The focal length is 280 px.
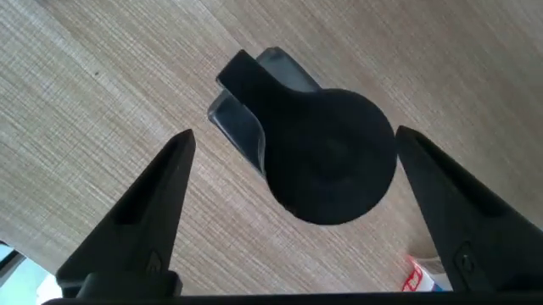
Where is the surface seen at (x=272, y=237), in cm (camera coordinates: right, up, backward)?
(0.2, -7.3, -23.3)

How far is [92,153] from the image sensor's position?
0.650ft

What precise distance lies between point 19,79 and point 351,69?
23.6 cm

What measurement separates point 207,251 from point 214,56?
0.500 feet

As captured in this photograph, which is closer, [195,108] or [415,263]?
[195,108]

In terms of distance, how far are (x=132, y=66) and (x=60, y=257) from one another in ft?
0.502

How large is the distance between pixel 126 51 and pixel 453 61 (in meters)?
0.259

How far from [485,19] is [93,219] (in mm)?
354

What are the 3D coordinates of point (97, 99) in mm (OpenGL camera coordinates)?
(-121, 36, -193)

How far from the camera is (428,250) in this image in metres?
0.261

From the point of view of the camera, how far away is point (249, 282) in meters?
0.236

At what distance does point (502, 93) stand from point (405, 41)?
106 millimetres

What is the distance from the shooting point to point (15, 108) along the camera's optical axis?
7.30 inches

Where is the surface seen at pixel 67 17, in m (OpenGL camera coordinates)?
(-0.135, 0.089, -0.183)

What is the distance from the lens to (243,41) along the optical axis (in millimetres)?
204

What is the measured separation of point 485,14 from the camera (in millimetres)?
232

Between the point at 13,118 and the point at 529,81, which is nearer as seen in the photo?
the point at 13,118

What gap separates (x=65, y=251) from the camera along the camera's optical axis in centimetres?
20.6

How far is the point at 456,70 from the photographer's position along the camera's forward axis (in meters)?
0.235

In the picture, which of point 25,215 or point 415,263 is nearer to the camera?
point 25,215

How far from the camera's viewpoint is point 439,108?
0.238 m
